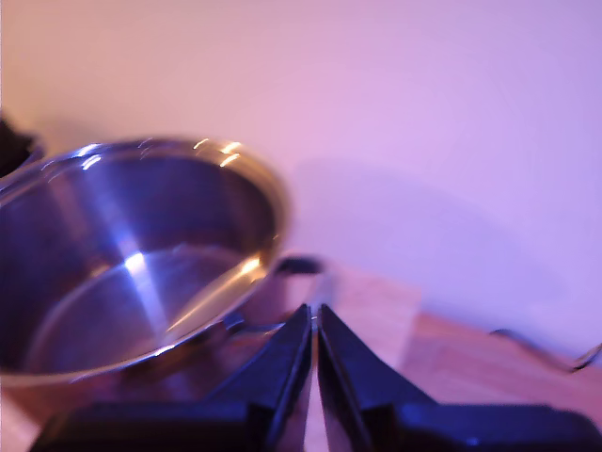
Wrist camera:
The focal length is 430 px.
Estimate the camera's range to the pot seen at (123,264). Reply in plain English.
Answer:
The camera is 39.8 cm from the pot seen at (123,264).
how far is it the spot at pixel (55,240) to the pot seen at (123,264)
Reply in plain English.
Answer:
roughly 6.0 cm
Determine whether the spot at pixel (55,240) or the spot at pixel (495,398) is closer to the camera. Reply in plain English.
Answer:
The spot at pixel (55,240), I think.
